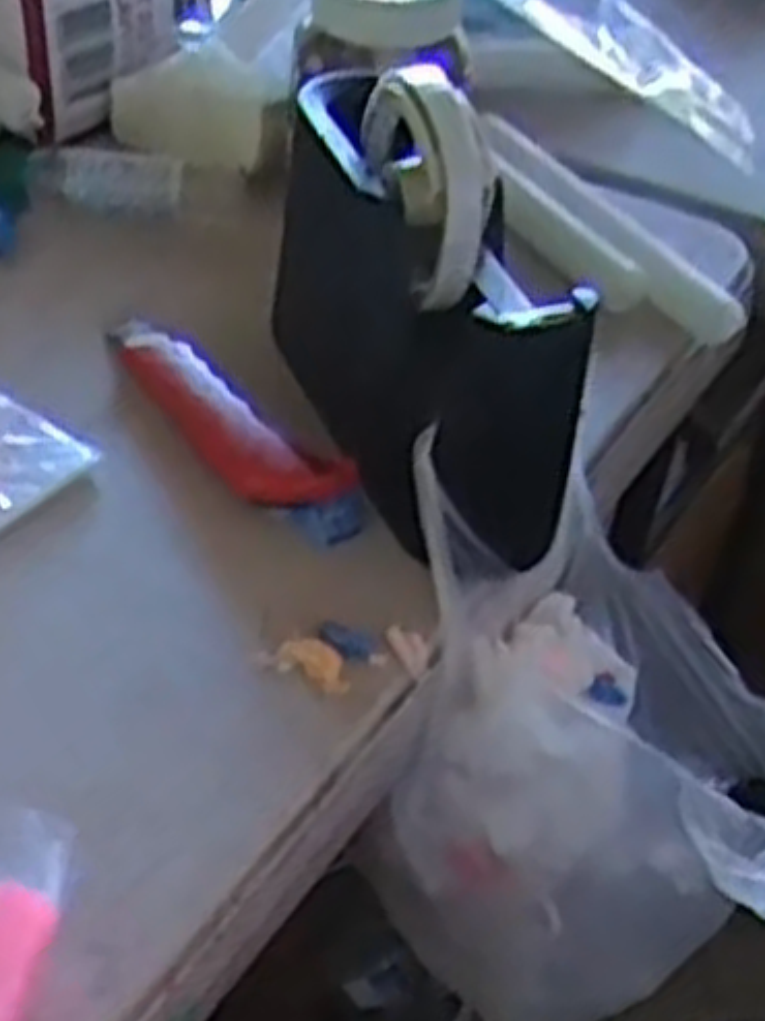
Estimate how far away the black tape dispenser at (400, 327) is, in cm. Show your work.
Edges: (297, 94), (558, 516)
Physical size ≈ 18.3 cm
Size in the image = √((558 - 297)² + (516 - 94)²) = 496 px
Focal length ≈ 1520 px
Distance = focal length × physical size / size in the image = 1520 × 18.3 / 496 = 56.1 cm
